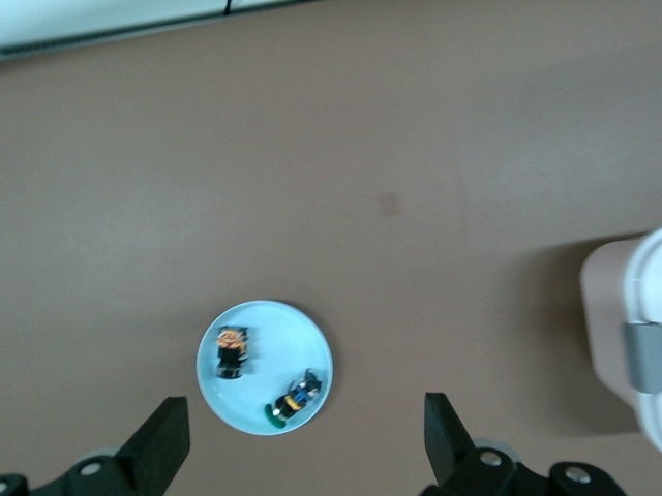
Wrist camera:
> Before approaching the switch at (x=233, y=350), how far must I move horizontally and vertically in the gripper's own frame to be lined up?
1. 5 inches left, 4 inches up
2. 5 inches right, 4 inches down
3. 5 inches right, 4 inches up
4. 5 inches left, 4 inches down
4.
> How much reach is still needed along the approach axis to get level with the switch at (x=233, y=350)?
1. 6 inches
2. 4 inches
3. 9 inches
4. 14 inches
4.
